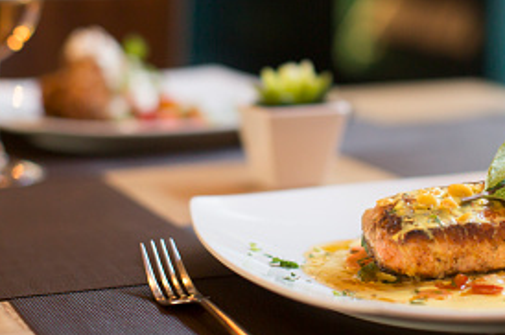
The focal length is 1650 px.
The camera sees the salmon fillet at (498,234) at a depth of 862 mm.
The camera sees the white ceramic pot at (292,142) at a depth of 1152 mm.
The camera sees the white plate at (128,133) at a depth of 1263 mm.
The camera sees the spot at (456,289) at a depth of 850 mm.
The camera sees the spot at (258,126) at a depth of 1158 mm.
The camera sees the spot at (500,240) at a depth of 862 mm.
